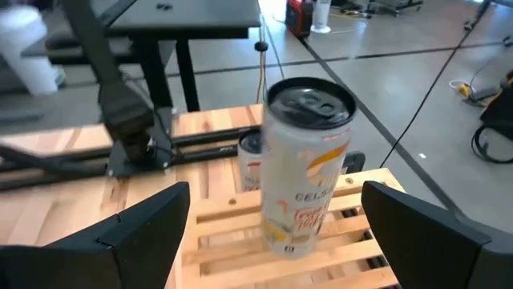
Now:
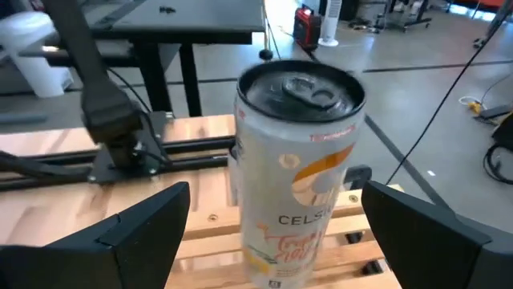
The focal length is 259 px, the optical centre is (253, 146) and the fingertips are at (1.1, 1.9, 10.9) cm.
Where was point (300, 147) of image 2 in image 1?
[312, 145]
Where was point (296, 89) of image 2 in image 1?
[308, 103]
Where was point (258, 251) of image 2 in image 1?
[278, 223]
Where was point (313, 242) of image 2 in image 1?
[320, 213]
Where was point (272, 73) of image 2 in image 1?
[289, 89]
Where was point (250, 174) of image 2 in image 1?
[275, 165]
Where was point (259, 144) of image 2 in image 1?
[282, 144]
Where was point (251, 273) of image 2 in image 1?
[270, 242]
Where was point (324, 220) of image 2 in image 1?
[328, 197]
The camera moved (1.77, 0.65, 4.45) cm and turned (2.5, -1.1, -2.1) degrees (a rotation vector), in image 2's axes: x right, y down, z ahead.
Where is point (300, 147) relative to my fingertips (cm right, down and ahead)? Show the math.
In image 1: (312, 145)
Lens distortion: small
With the camera's turn undone = (312, 145) rotated by (-2.5, 1.1, 2.1) degrees = (317, 159)
Disparity in x = 317 - 300 = 17 px
Pixels from centre = 317 - 253 = 64 px
Depth = (focal length · move right - pixels from centre · move ahead) / disparity = (259 · 1.77 - 64 · 4.45) / 17 = (458.43 - 284.8) / 17 = 173.63 / 17 = 10.2 cm
Right of the camera = (x - centre x) · depth / focal length = (300 - 253) · 10.2 / 259 = 1.9 cm
Down from the camera = (y - centre y) · depth / focal length = (147 - 146) · 10.2 / 259 = 0.0 cm
Offset = (right, down, depth) - fingertips = (1.9, 0.0, 10.2) - (1.1, 1.9, 10.9) = (0.8, -1.9, -0.7) cm
Would closing now pinch that exact spot? no
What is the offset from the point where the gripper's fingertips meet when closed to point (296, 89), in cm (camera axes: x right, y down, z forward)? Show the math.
In image 1: (308, 103)
Lens distortion: small
With the camera's turn undone = (308, 103) rotated by (-2.5, 1.1, 2.1) degrees = (314, 116)
Disparity in y = 116 - 89 = 27 px
Pixels from centre = 116 - 146 = -30 px
Depth = (focal length · move down - pixels from centre · move ahead) / disparity = (259 · 0.65 - (-30) · 4.45) / 27 = (168.35 - (-133.5)) / 27 = 301.85 / 27 = 11.2 cm
Right of the camera = (x - centre x) · depth / focal length = (296 - 253) · 11.2 / 259 = 1.9 cm
Down from the camera = (y - centre y) · depth / focal length = (89 - 146) · 11.2 / 259 = -2.5 cm
Offset = (right, down, depth) - fingertips = (1.9, -2.5, 11.2) - (1.1, 1.9, 10.9) = (0.8, -4.4, 0.3) cm
Would closing now pinch that exact spot? no
